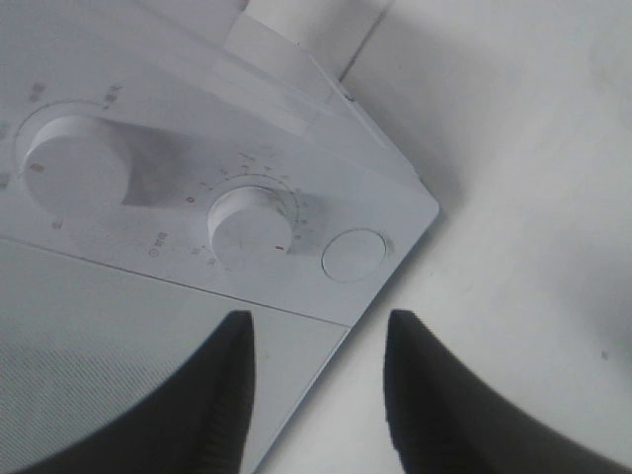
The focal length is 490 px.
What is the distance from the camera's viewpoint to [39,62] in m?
0.179

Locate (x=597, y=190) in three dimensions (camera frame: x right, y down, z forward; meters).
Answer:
(0.116, -0.011, 0.204)

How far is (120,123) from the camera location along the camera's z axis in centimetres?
19.7

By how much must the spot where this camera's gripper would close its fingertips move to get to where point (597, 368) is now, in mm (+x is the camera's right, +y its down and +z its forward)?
(101, 23, 59)

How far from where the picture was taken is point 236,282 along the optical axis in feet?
0.825

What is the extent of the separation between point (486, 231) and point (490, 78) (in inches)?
3.84

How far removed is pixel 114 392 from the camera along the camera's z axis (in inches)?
10.72

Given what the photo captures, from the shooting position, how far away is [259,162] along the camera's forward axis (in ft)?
0.719

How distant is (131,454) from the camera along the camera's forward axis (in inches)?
2.46

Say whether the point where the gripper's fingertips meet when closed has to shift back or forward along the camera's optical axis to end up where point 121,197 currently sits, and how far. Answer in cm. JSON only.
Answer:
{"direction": "forward", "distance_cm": 7.5}

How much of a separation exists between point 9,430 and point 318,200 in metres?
0.207

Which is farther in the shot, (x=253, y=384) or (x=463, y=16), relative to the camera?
(x=463, y=16)

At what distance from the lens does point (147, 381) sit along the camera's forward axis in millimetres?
274

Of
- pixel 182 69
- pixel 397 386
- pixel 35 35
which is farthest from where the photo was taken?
pixel 182 69

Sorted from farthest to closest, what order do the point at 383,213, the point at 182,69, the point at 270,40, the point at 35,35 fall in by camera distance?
the point at 270,40 → the point at 383,213 → the point at 182,69 → the point at 35,35

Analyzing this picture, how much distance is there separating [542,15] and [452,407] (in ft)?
0.851

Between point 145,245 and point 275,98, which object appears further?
point 275,98

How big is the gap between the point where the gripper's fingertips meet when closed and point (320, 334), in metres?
0.170

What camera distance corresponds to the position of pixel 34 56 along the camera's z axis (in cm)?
17.8

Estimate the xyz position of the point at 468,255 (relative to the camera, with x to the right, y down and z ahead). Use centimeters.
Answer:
(7.8, 1.9, 25.3)

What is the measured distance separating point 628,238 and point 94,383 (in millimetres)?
261

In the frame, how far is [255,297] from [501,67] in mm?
189

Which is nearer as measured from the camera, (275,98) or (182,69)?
(182,69)

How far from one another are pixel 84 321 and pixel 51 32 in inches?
5.36

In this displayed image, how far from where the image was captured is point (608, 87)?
219 millimetres

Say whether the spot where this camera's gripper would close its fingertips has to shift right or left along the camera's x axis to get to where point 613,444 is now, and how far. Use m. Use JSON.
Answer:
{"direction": "right", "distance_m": 0.100}

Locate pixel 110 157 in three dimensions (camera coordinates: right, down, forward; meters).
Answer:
(-0.077, -0.023, 0.186)
